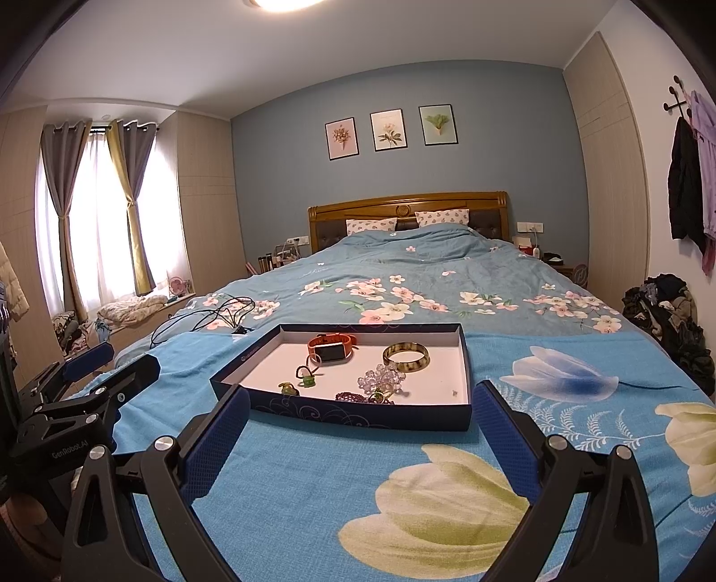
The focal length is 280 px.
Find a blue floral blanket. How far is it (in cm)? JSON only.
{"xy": [307, 500], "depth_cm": 17.3}
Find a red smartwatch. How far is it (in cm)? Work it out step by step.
Pixel: (329, 346)
Edges: (308, 350), (354, 345)
Size in the image = √((354 − 308)² + (350 − 345)²) = 46 px
Real size ≈ 6.6 cm
Distance = focal length × real size ÷ size in the image = 280 × 6.6 ÷ 46 = 40.2 cm
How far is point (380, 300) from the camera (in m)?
0.767
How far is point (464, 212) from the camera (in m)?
1.973
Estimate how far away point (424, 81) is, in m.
1.801
